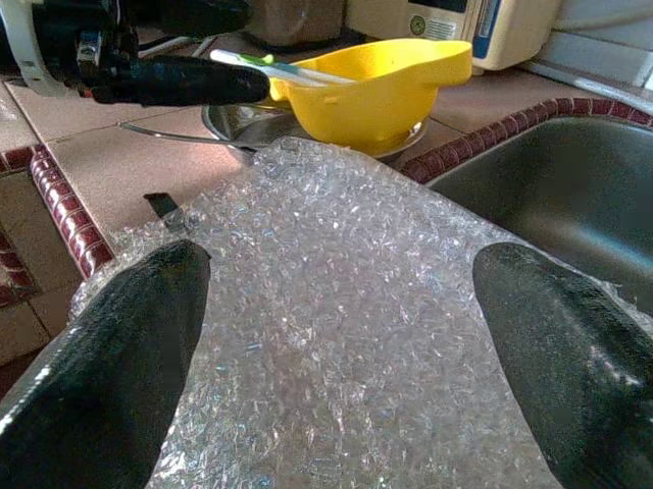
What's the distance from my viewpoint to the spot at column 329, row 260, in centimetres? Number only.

17.6

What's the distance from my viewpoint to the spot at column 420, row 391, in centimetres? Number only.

13.0

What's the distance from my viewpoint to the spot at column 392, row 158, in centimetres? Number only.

28.5

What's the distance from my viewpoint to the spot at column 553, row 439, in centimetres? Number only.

6.9

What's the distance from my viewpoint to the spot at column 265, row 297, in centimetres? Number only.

16.3

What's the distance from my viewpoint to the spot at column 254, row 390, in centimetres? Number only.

13.5

